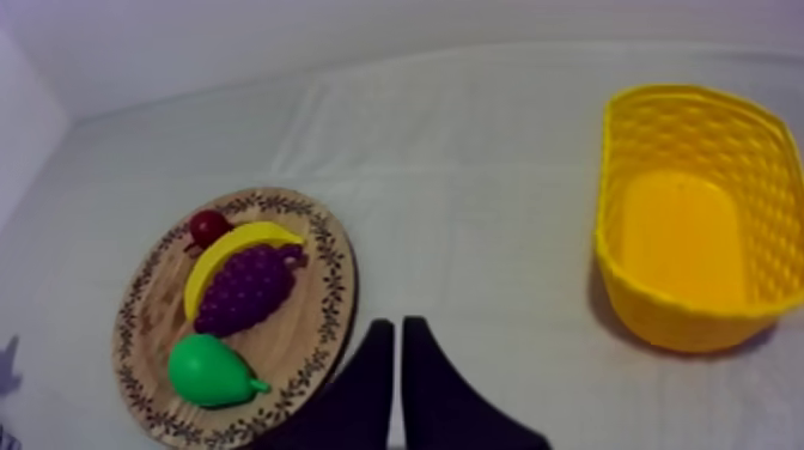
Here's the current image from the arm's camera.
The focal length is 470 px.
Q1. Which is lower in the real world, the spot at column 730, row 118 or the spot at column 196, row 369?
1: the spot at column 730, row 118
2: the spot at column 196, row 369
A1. 2

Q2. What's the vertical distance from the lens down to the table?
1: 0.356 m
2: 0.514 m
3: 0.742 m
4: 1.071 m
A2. 1

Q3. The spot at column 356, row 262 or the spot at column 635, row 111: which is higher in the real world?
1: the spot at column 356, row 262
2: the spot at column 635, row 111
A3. 2

